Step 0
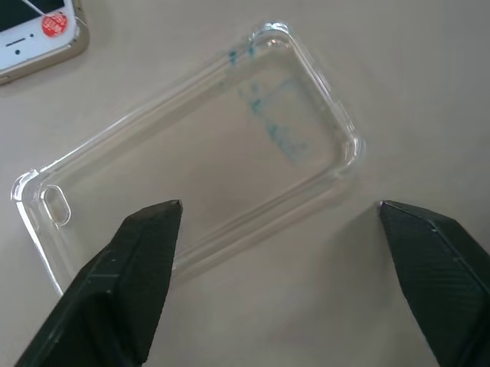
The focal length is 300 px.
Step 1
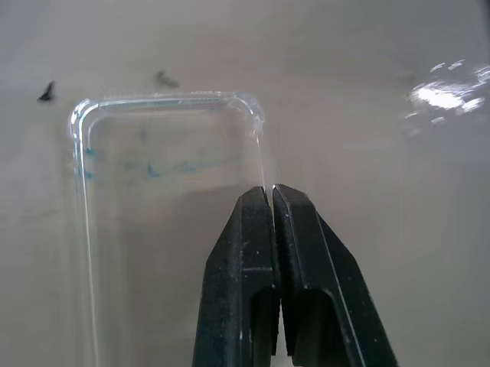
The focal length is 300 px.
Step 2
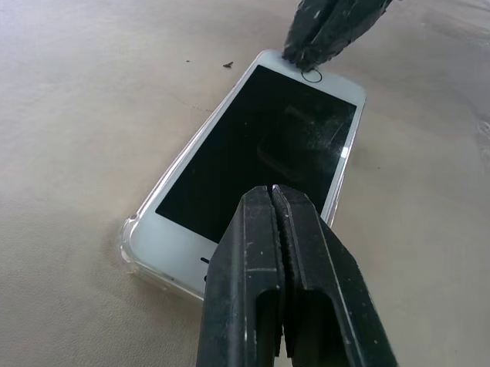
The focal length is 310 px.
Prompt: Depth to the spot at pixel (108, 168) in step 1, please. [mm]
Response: 106mm

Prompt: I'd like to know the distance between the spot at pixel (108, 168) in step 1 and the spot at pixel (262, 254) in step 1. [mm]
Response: 70mm

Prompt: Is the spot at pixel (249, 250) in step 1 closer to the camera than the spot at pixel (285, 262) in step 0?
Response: Yes

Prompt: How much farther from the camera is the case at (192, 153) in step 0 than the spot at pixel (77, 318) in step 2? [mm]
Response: 28mm

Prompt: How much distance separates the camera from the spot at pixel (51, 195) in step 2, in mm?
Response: 105mm

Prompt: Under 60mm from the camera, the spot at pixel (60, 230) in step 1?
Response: No

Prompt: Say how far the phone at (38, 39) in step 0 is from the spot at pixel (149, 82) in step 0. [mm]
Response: 53mm

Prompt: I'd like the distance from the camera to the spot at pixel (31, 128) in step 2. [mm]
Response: 120mm

